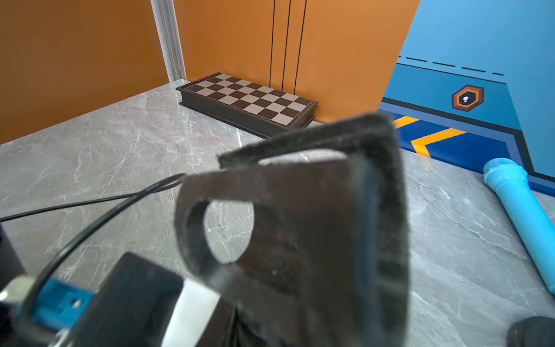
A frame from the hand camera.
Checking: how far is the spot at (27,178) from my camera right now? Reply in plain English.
The camera's distance to the spot at (27,178) comes out to 30.5 centimeters.
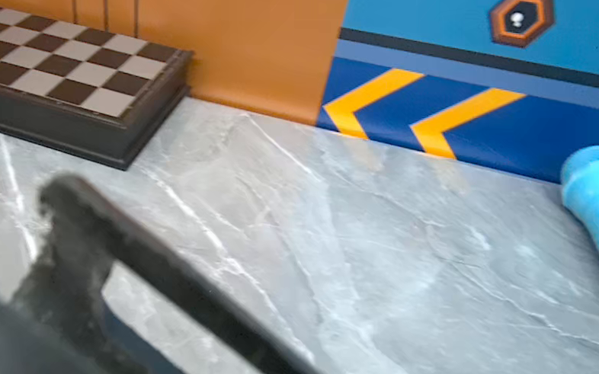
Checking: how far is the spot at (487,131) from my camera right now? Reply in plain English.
The camera's distance to the spot at (487,131) comes out to 55.2 centimeters.
